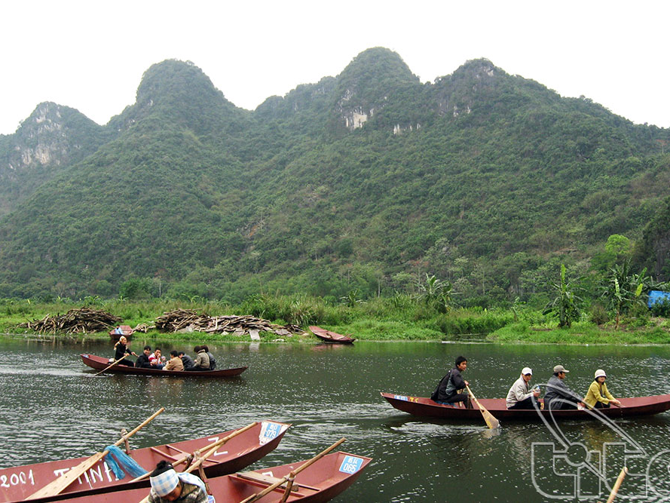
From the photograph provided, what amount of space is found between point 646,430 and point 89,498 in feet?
39.7

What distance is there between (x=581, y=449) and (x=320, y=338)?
2221 centimetres

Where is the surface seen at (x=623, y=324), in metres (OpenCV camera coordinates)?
(18.92, 4.80, 35.76)

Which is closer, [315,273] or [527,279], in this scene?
[527,279]

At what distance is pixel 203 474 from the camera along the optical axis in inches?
293

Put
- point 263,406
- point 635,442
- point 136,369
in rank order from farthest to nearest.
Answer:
point 136,369 → point 263,406 → point 635,442

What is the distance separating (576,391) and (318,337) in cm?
1845

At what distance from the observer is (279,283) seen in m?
74.1

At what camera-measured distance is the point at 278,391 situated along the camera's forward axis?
16771mm

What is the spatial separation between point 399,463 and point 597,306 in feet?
104

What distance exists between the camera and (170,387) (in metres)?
17.4

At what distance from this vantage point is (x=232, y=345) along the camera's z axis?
30326mm

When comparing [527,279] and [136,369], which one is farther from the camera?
[527,279]

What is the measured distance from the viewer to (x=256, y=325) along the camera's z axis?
33.5 meters

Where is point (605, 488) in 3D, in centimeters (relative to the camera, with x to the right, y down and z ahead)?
(467, 409, 940)

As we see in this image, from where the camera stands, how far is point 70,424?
1251cm

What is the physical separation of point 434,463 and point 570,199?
258 ft

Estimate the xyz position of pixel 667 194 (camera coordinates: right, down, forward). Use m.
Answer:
(42.03, -7.23, 69.12)

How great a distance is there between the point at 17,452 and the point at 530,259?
62.2m

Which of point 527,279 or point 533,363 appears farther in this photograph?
point 527,279

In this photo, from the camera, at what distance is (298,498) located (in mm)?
7356

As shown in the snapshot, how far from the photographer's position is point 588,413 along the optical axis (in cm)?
1323

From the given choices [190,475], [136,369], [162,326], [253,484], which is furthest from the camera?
[162,326]
